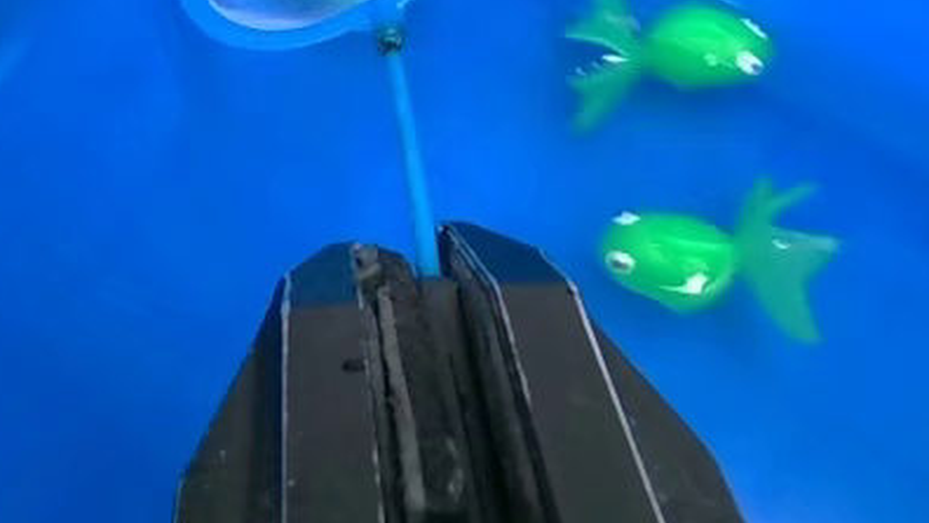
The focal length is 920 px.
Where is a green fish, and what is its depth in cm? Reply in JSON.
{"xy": [672, 259], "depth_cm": 16.6}
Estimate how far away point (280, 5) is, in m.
0.173
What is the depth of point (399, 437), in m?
0.065
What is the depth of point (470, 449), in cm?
6.5
